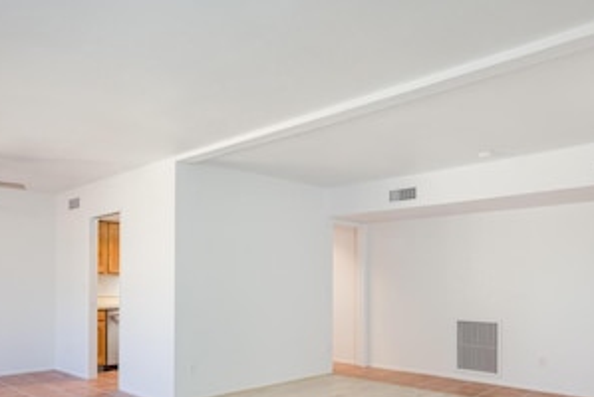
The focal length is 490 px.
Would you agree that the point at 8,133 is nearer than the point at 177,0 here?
No

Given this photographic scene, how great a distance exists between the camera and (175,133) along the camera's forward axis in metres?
4.29

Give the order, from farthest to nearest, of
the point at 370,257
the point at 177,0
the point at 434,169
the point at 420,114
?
the point at 370,257, the point at 434,169, the point at 420,114, the point at 177,0

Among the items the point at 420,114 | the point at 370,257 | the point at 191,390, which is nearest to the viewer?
the point at 420,114

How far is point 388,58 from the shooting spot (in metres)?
3.07

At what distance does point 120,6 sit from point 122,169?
134 inches

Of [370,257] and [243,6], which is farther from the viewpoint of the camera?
[370,257]

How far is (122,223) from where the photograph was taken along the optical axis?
18.1ft

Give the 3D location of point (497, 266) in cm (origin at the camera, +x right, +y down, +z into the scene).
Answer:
(249, 93, 648)

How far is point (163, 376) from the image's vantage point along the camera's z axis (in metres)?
4.76

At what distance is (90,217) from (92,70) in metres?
3.59

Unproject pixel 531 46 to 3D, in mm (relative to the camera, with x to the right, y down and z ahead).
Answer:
(1213, -759, 2950)

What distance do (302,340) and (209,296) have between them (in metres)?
1.65

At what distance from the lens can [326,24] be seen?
2.67 metres

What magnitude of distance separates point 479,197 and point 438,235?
1.54 meters

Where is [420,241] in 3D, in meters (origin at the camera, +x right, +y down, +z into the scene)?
(1.69, 0.67, 7.15)

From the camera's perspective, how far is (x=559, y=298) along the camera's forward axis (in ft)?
19.6

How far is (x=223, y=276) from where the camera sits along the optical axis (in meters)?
5.30

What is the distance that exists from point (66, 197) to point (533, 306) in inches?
245

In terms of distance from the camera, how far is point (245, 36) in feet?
8.98

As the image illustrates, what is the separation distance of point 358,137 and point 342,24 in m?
1.98

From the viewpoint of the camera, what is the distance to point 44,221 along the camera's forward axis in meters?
6.74

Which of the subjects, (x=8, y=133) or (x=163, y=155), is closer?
(x=8, y=133)
